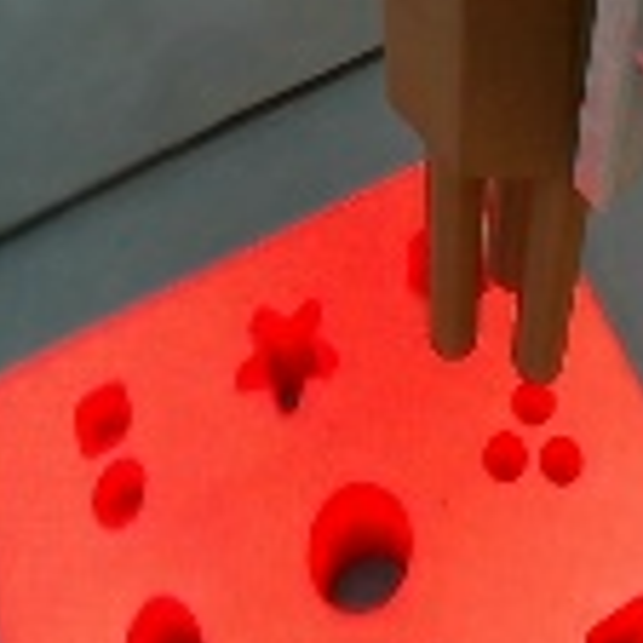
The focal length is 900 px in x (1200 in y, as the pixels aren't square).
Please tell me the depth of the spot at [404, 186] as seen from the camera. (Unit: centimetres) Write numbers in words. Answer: thirty-seven centimetres
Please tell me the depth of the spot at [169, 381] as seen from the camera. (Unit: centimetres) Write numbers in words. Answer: thirty-five centimetres
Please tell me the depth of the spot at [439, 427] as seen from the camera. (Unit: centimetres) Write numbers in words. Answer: thirty-three centimetres
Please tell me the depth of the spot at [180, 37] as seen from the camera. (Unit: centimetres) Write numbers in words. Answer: forty-five centimetres
